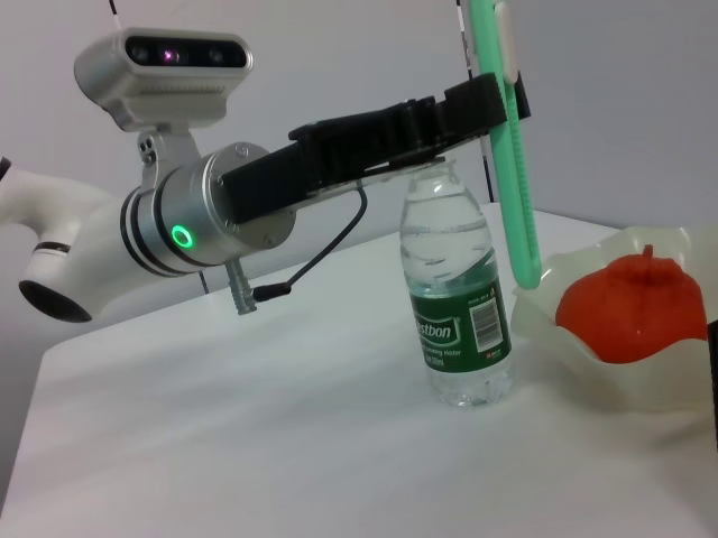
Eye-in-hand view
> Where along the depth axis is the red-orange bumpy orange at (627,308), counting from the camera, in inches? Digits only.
16.9
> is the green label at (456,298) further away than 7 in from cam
yes
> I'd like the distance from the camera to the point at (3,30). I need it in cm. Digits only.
69.5
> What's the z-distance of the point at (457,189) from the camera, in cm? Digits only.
41.5
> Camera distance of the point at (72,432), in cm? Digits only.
56.3
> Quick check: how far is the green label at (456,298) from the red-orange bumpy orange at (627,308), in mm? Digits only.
110
